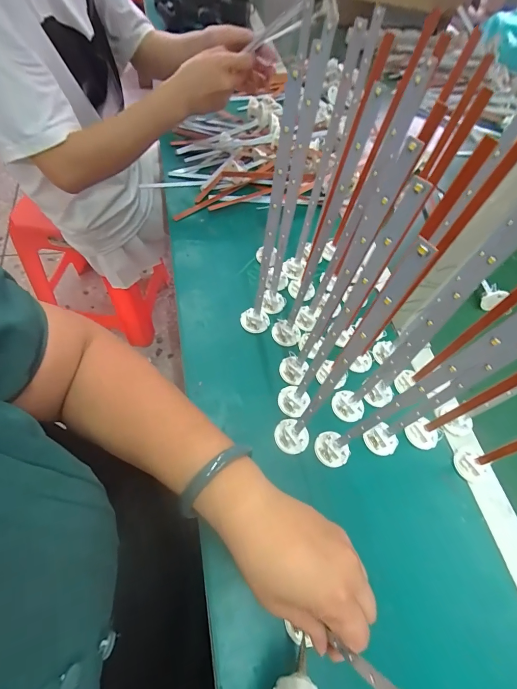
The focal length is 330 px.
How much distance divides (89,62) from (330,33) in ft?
1.661

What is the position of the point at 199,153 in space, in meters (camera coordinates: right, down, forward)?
(-0.109, -0.351, 0.610)

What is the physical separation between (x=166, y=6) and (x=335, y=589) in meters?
1.259

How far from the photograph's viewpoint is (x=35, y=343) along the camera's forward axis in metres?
0.222

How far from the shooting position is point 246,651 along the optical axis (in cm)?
28.9

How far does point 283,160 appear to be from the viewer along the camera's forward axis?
0.835 ft

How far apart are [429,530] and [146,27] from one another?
2.944ft

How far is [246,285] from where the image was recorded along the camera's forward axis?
0.484 m

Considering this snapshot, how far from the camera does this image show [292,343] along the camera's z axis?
17.48 inches

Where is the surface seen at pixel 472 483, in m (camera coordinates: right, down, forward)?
(0.242, 0.157, 0.377)

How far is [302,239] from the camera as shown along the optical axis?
1.507 feet

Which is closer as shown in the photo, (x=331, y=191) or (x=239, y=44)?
(x=331, y=191)

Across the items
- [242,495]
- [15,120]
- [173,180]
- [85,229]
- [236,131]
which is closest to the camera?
[242,495]

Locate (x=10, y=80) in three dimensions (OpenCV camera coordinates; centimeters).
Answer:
(-29.8, -31.8, 39.8)

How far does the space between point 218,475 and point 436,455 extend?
10.98 inches

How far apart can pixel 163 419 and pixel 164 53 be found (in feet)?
2.183

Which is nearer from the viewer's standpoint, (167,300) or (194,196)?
(194,196)

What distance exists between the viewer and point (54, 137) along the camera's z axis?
0.463 m

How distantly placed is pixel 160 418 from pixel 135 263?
70.2 centimetres

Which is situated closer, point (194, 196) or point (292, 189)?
point (292, 189)

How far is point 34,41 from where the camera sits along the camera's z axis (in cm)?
41.0

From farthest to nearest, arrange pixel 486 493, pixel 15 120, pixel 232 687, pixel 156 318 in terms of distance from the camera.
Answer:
pixel 156 318
pixel 15 120
pixel 486 493
pixel 232 687

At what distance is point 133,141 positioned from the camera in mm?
468
